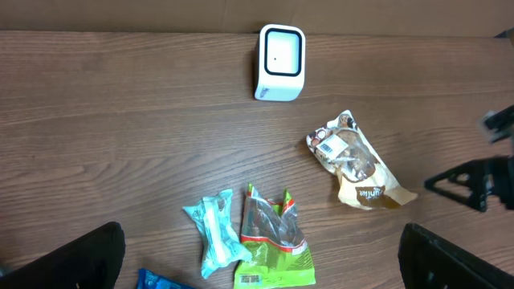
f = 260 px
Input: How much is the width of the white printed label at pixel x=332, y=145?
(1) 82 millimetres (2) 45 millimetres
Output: (2)
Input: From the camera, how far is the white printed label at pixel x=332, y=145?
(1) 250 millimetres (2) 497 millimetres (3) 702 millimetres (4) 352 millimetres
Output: (2)
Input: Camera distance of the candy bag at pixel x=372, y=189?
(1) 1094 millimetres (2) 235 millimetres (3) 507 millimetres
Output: (3)
